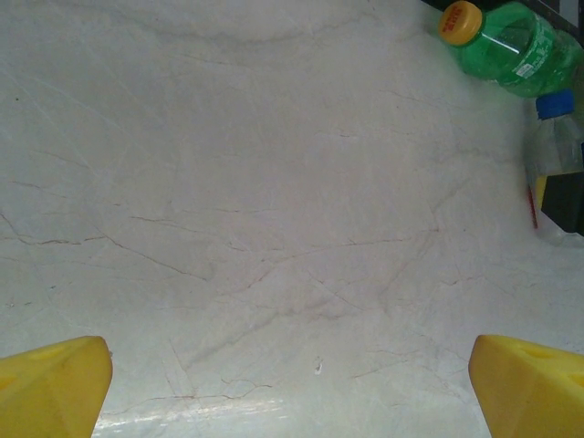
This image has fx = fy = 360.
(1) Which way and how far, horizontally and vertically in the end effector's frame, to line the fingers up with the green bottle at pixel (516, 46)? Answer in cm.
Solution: Right by 18.7 cm, then up by 7.3 cm.
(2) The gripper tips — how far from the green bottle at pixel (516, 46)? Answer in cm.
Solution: About 32.3 cm.
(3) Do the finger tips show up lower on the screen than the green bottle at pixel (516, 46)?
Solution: Yes.
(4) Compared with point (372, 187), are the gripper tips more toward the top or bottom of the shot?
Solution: Bottom.
